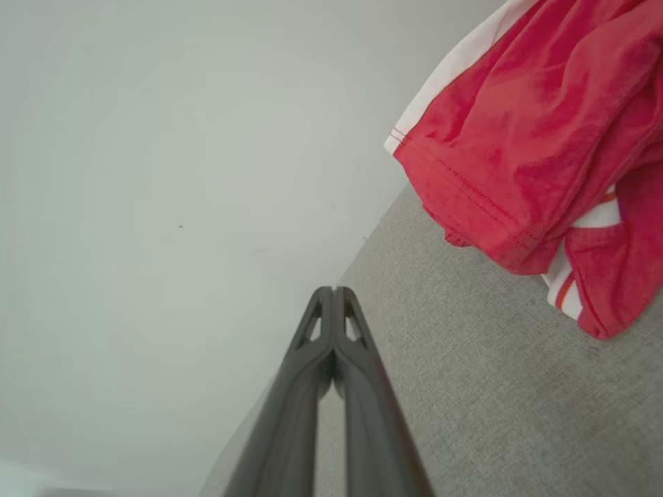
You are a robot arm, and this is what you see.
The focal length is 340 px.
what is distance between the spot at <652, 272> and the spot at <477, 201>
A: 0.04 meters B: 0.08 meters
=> B
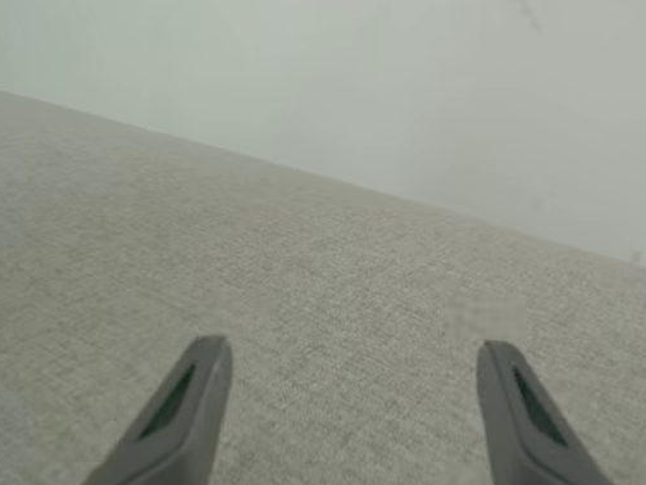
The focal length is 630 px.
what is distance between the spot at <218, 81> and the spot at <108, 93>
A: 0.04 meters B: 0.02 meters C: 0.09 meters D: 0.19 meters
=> D
